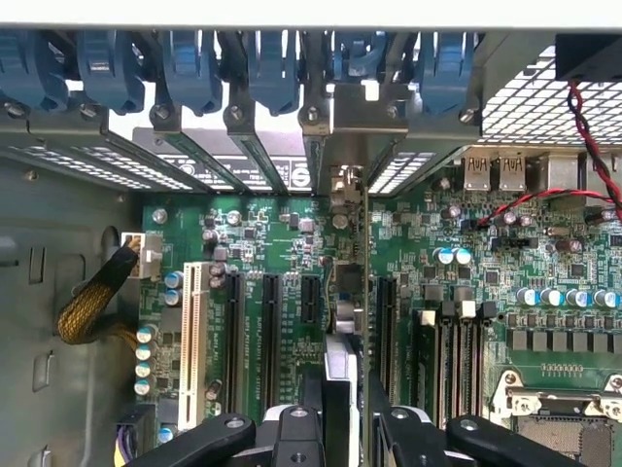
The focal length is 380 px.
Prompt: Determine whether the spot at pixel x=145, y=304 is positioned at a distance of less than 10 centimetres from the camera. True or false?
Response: false

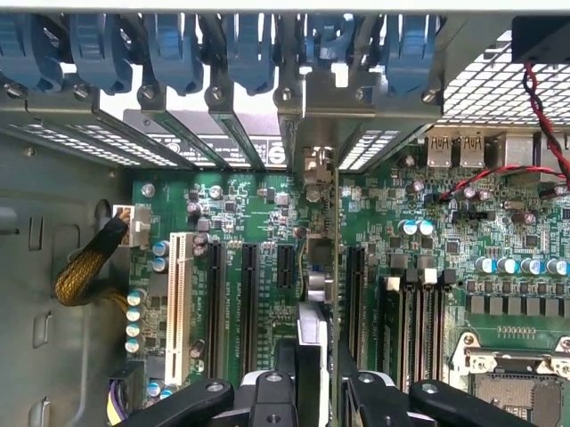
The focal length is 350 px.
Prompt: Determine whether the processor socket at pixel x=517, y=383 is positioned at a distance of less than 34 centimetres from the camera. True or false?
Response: true

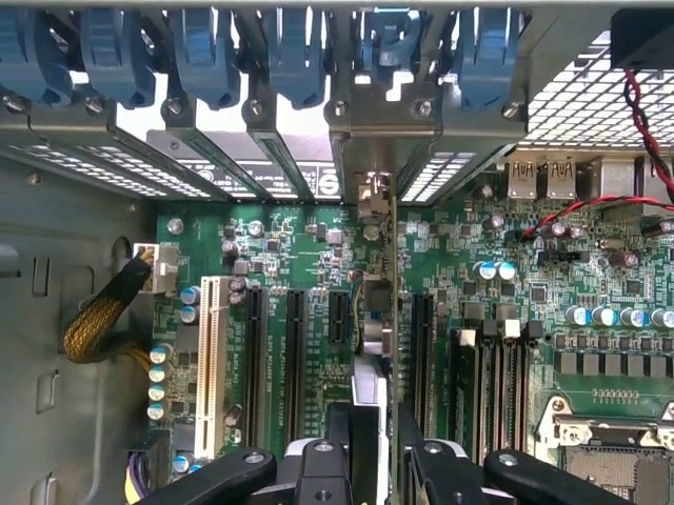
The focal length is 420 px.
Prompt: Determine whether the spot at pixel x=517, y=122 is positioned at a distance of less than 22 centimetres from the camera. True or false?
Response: true

